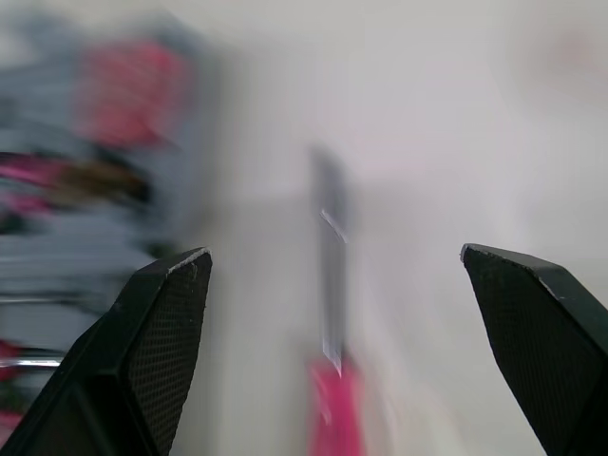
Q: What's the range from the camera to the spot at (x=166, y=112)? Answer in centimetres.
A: 18.4 cm.
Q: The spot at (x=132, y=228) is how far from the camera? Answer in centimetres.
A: 17.6 cm.
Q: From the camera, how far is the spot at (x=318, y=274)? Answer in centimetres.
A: 15.8 cm.
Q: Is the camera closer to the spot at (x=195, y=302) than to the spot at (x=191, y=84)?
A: Yes.
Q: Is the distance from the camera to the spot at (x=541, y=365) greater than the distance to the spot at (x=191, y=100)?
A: No.
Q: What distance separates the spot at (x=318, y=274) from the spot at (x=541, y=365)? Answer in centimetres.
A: 9.8 cm.
